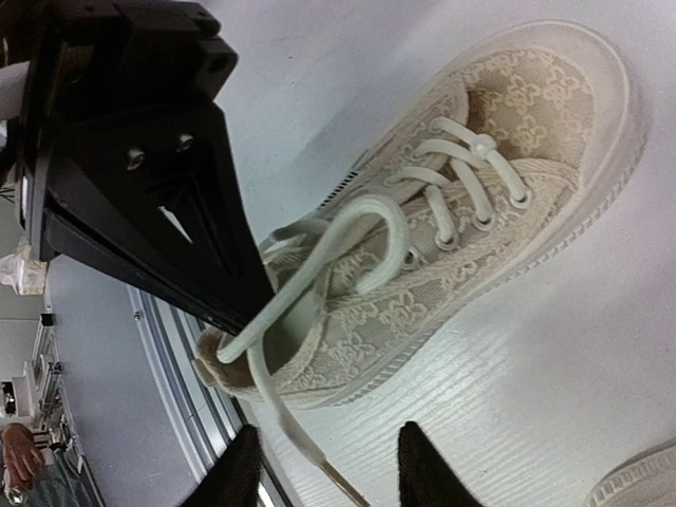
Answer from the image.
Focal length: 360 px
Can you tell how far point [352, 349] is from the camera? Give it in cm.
Around 13.6 centimeters
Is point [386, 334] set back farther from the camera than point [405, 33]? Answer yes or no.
No
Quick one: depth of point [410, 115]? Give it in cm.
Around 14.9 centimeters
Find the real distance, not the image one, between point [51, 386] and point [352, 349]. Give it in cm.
Around 80.6 centimeters
